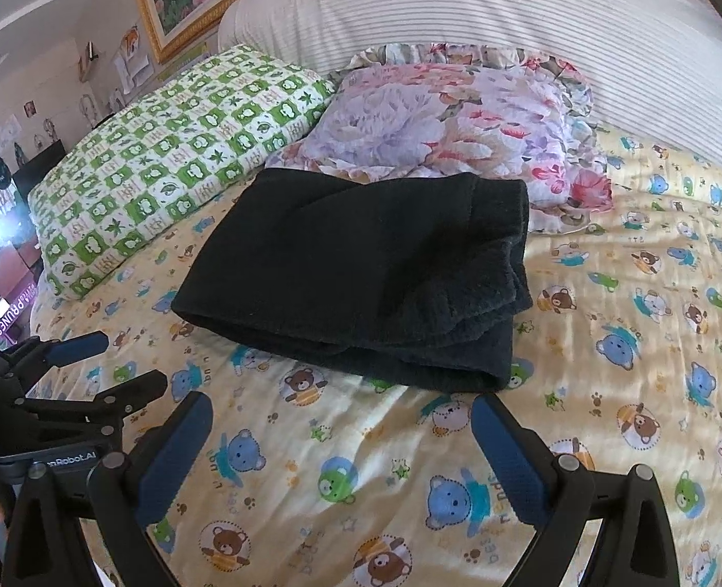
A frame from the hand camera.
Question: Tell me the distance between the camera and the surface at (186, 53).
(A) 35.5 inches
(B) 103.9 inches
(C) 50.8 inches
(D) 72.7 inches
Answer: A

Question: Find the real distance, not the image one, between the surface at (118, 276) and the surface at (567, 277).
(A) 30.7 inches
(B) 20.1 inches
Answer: B

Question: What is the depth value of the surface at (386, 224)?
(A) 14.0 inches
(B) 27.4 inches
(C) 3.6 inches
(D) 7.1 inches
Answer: D

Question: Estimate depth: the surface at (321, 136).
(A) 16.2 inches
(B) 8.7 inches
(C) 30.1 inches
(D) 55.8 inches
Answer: A

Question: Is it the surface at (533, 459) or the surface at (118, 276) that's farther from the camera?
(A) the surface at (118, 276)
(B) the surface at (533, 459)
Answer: A

